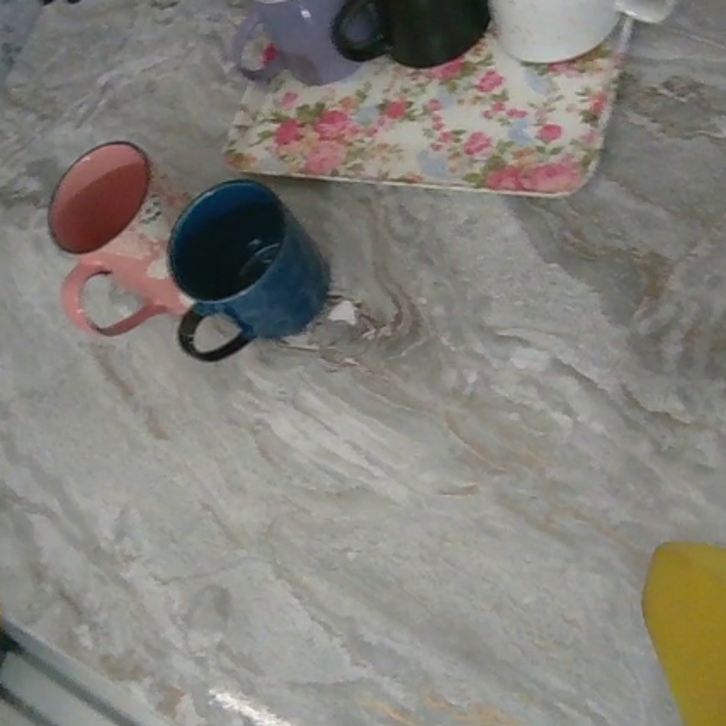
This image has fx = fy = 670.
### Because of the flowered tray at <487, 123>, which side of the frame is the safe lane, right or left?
left

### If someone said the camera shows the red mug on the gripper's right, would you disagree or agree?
disagree

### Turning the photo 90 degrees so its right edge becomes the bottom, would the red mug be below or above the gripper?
above

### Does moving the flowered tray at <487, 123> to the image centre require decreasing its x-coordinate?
yes

